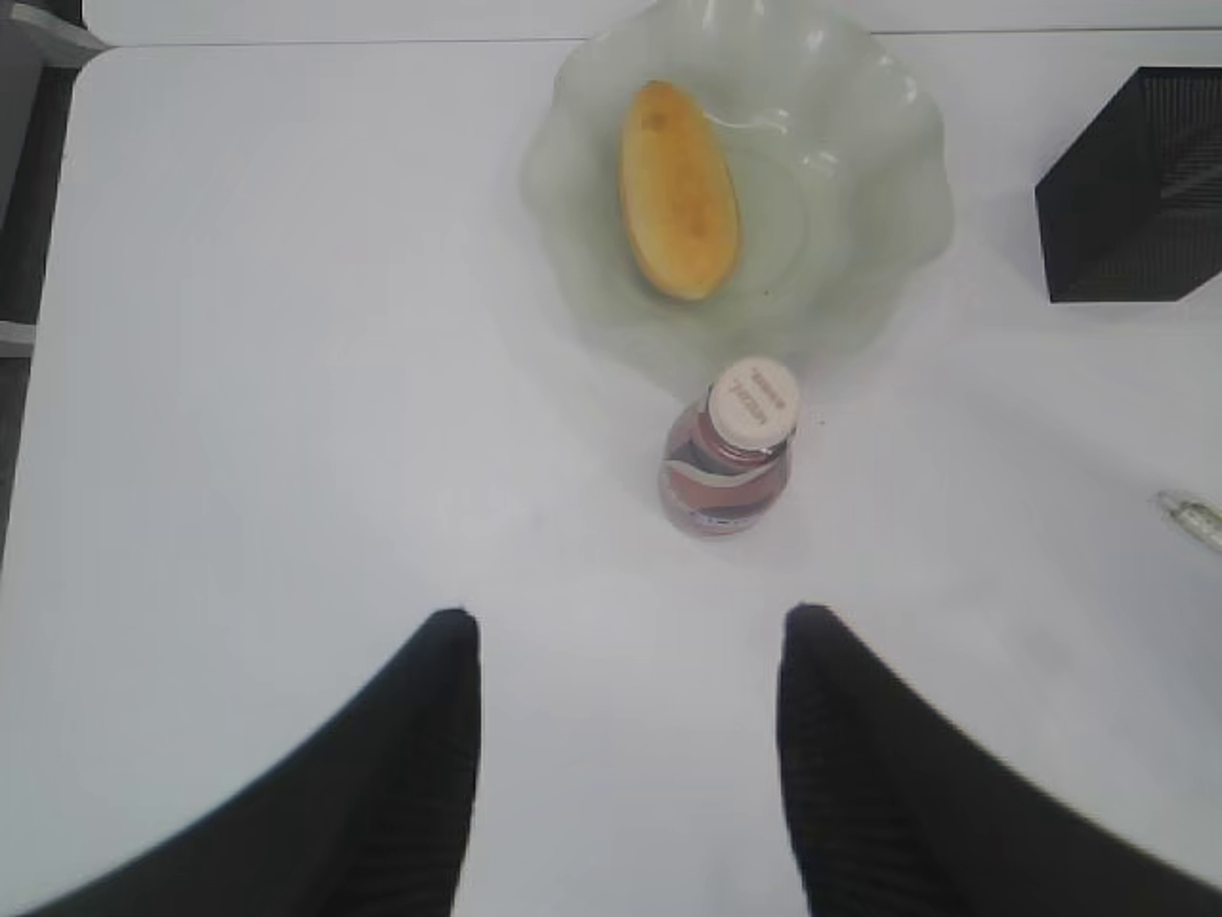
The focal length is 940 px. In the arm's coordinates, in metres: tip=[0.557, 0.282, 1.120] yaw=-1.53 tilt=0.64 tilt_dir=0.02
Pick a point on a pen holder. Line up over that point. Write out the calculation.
Pen holder: pixel (1131, 201)
Where the gripper would land: (608, 682)
Offset right in the picture ≈ 0.239 m
Offset up in the picture ≈ 0.216 m
Picture right, in the arm's axes = (cos(yaw), sin(yaw)) = (cos(-1.53), sin(-1.53)) = (0.041, -0.999)
Picture up, in the arm's axes = (-sin(yaw), cos(yaw)) = (0.999, 0.041)
Move = offset right × picture right + offset up × picture up = 0.239 × (0.041, -0.999) + 0.216 × (0.999, 0.041) = (0.226, -0.230) m
Target = tip + move = (0.557, 0.282) + (0.226, -0.230) = (0.783, 0.052) m
Length of the move = √(0.226² + (-0.230)²) = 0.322 m
Already lined up (within 0.02 m)? 0.322 ≥ 0.02, so no
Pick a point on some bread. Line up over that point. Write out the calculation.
Bread: pixel (676, 190)
Where the gripper would land: (608, 682)
Offset right in the picture ≈ 0.032 m
Offset up in the picture ≈ 0.236 m
Picture right, in the arm's axes = (cos(yaw), sin(yaw)) = (cos(-1.53), sin(-1.53)) = (0.041, -0.999)
Picture up, in the arm's axes = (-sin(yaw), cos(yaw)) = (0.999, 0.041)
Move = offset right × picture right + offset up × picture up = 0.032 × (0.041, -0.999) + 0.236 × (0.999, 0.041) = (0.237, -0.022) m
Target = tip + move = (0.557, 0.282) + (0.237, -0.022) = (0.794, 0.260) m
Length of the move = √(0.237² + (-0.022)²) = 0.238 m
Already lined up (within 0.02 m)? 0.238 ≥ 0.02, so no
